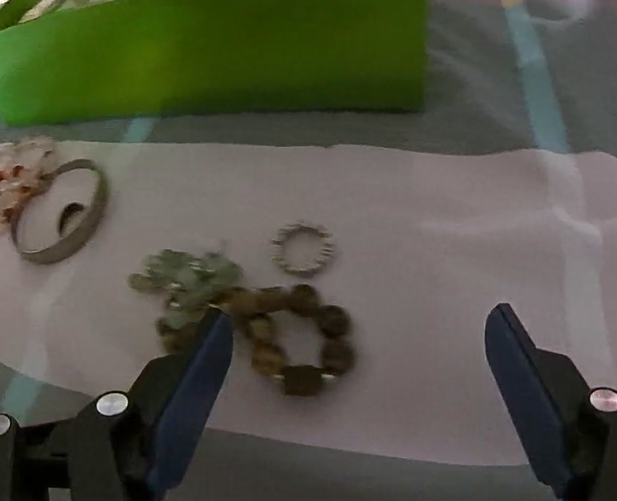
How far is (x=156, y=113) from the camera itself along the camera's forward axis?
0.226 meters

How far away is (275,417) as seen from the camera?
0.437 ft

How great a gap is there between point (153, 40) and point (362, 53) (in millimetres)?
98

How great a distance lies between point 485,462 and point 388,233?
89 millimetres

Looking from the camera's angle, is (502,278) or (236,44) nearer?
(502,278)

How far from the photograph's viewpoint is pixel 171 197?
192 mm

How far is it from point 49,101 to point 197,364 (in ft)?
0.709

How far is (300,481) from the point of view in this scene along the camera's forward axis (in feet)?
0.397

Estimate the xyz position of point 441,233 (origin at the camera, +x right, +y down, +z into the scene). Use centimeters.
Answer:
(4.9, -0.6, 16.0)

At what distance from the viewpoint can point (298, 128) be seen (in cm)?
20.5

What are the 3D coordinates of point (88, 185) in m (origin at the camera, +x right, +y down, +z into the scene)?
(-0.113, -0.030, 0.207)

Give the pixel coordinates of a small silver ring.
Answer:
(304, 246)

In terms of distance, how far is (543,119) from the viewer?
0.604ft

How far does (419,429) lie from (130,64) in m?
0.203

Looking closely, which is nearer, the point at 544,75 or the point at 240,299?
the point at 240,299

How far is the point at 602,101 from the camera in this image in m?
0.186

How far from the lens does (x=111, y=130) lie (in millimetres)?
229

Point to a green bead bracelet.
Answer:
(186, 282)

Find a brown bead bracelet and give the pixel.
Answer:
(294, 336)

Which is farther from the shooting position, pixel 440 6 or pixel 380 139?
pixel 440 6
